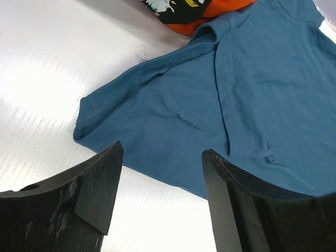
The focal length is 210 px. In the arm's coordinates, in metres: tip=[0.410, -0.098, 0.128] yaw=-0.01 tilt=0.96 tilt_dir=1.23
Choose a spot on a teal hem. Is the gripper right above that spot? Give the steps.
Teal hem: pixel (157, 173)
Where the gripper would land: (126, 146)
Gap right in the image: about 0.039 m
Gap up in the image: about -0.036 m
Image right, in the arm's axes = (cos(yaw), sin(yaw)) = (cos(-0.01), sin(-0.01)) = (1.000, -0.010)
Image up, in the arm's axes = (-sin(yaw), cos(yaw)) = (0.010, 1.000)
Move = gap right * image right + gap up * image up = 0.039 * (1.000, -0.010) + (-0.036) * (0.010, 1.000) = (0.039, -0.036) m
Goal = tip + move = (0.410, -0.098) + (0.039, -0.036) = (0.449, -0.134) m
Length of the move = sqrt(0.039^2 + (-0.036)^2) = 0.053 m
Lined up (within 0.02 m)? 0.053 >= 0.02, so no
